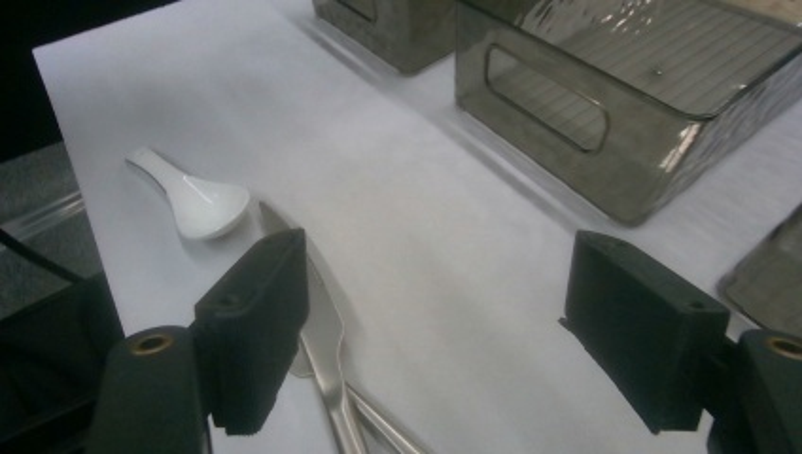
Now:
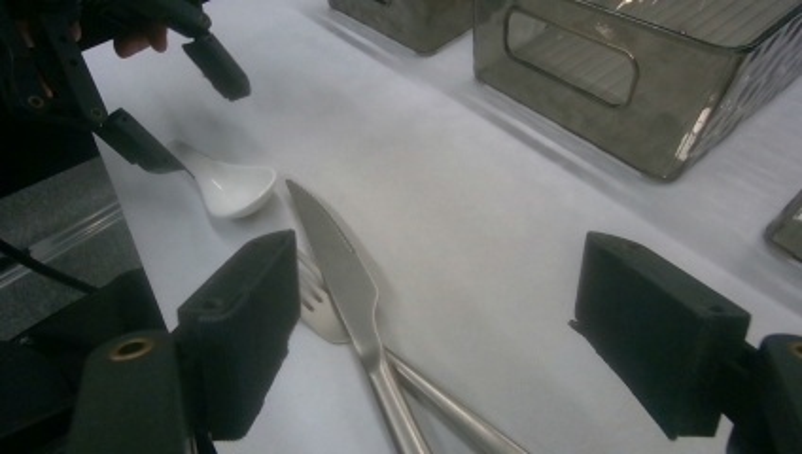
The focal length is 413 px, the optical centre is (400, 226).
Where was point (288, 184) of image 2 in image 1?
[261, 205]
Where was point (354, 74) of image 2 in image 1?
[336, 90]
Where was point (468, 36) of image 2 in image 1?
[450, 61]
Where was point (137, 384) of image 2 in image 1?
on the gripper
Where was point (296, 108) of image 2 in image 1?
[274, 122]
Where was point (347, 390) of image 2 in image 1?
[307, 426]
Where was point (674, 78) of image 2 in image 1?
[642, 134]
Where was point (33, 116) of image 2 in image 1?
moved
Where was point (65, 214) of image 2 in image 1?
[35, 196]
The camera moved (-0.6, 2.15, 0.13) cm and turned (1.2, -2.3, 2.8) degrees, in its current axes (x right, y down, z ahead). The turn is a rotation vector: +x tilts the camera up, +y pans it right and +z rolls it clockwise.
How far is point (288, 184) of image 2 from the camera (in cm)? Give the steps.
Match in image 1: (261, 205)
Lens distortion: small
With the camera's turn undone = (261, 205) rotated by (-1.2, 2.3, -2.8) degrees = (279, 220)
Disparity in y = 220 - 184 = 36 px
Pixels from centre = 220 - 226 = -6 px
Depth = (focal length * move down - pixels from centre * move ahead) / disparity = (413 * 2.15 - (-6) * 0.13) / 36 = (887.95 - (-0.78)) / 36 = 888.73 / 36 = 24.7 cm
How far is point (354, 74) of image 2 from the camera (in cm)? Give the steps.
Match in image 1: (336, 90)
Lens distortion: small
With the camera's turn undone = (336, 90) rotated by (-1.2, 2.3, -2.8) degrees = (347, 103)
Disparity in y = 103 - 74 = 29 px
Pixels from centre = 103 - 226 = -123 px
Depth = (focal length * move down - pixels from centre * move ahead) / disparity = (413 * 2.15 - (-123) * 0.13) / 29 = (887.95 - (-15.99)) / 29 = 903.94 / 29 = 31.2 cm
